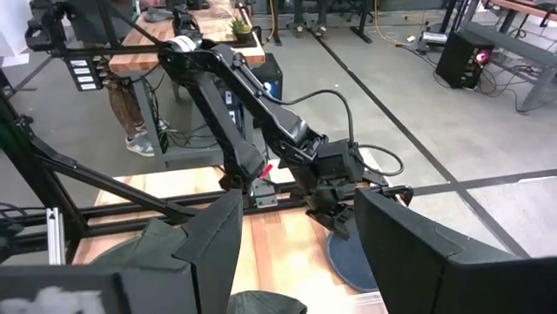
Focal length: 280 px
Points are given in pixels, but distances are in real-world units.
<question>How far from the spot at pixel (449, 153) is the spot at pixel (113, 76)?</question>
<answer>8 feet</answer>
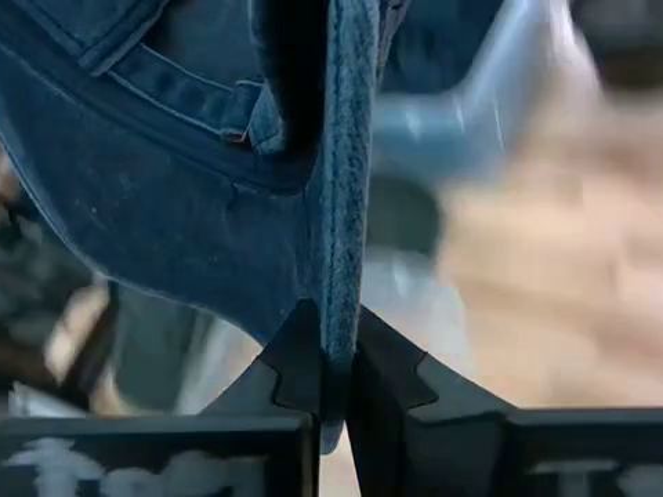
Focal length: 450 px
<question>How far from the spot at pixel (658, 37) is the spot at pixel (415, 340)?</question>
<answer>1 foot</answer>
